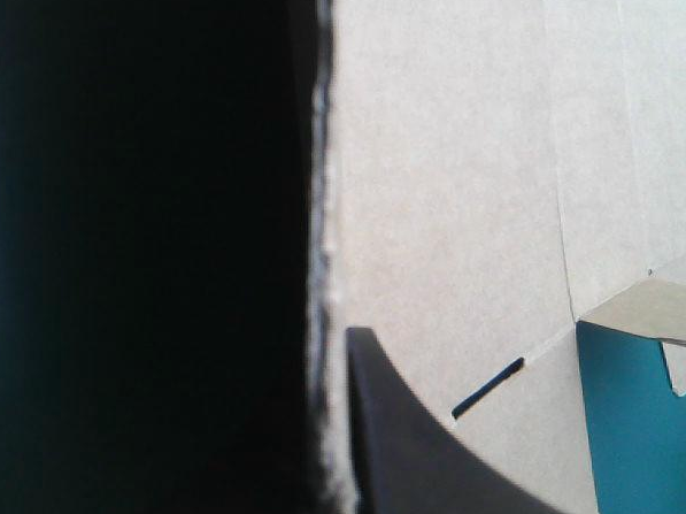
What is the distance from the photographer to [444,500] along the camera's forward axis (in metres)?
0.06

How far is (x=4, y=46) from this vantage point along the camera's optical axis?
4.70 inches

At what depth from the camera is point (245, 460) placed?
0.241 feet

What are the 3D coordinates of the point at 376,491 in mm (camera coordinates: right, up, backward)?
(4, -26, -65)

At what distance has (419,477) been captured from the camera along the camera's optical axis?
0.07 meters

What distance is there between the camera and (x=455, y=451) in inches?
2.96

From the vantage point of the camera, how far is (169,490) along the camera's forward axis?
15.2 centimetres

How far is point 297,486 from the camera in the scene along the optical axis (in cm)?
6.7

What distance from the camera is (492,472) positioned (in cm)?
7.0

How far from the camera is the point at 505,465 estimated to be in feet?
0.84
